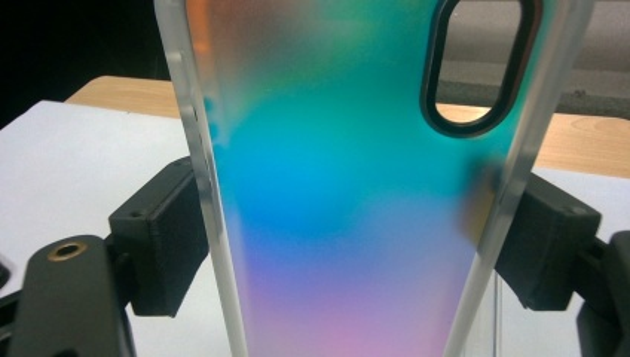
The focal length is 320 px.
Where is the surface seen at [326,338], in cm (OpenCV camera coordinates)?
(0.4, 5.1, 10.2)

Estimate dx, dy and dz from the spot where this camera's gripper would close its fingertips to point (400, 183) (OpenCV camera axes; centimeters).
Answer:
(1.1, -0.5, -3.8)

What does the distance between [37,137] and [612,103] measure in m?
1.649

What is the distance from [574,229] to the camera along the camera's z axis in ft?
0.233

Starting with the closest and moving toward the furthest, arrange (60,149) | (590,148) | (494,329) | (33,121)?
(494,329) < (590,148) < (60,149) < (33,121)

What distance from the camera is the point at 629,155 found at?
11.67 inches

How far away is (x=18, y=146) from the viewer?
17.65 inches

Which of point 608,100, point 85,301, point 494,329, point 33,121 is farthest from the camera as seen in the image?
point 608,100

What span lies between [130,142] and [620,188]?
20.08 inches

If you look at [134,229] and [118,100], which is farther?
[118,100]

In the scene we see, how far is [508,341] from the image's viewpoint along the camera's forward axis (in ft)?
0.652

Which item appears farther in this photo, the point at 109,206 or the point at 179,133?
the point at 179,133

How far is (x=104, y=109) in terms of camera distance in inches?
18.71

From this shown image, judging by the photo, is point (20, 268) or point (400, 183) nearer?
point (400, 183)

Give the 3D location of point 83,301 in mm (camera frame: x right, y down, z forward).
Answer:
(-40, 21, 55)

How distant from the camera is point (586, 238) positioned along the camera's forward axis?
7.2 cm

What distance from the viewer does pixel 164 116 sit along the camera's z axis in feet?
1.532

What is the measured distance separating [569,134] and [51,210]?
556 mm

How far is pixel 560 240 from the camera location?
0.072 m

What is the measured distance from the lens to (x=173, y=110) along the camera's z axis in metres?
0.473

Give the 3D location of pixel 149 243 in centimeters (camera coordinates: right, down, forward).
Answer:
(-3.5, 1.4, 6.9)

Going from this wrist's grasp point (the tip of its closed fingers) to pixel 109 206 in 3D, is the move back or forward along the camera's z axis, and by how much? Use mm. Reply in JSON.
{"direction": "forward", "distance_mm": 234}

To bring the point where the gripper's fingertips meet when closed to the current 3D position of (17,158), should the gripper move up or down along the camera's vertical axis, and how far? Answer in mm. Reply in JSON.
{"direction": "up", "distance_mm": 33}

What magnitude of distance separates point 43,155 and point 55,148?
0.016 metres

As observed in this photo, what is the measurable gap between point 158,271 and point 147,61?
1.643 m

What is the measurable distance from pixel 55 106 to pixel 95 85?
0.293 ft

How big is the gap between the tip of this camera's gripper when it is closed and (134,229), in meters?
0.065
